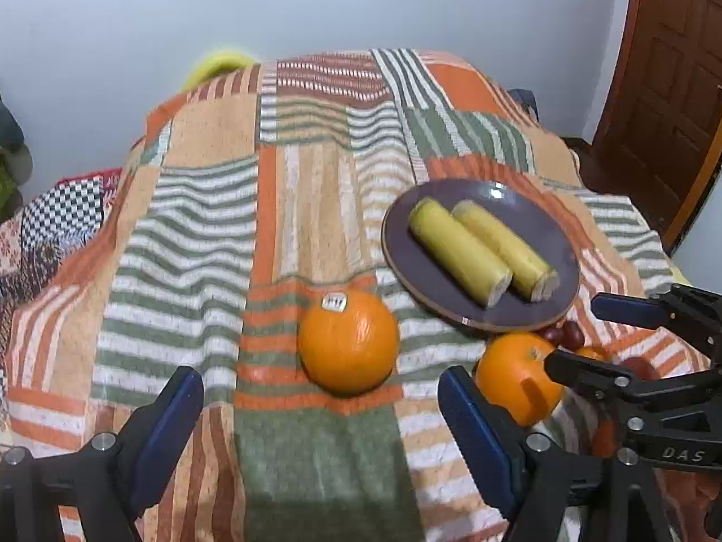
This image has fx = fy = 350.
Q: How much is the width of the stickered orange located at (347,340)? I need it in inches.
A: Around 2.7 in across.
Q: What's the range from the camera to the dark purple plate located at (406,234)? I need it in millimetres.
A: 305 mm from the camera.
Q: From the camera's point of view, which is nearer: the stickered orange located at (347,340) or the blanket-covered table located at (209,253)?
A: The stickered orange is the nearer one.
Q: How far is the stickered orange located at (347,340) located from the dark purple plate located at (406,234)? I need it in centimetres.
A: approx 13.9 cm
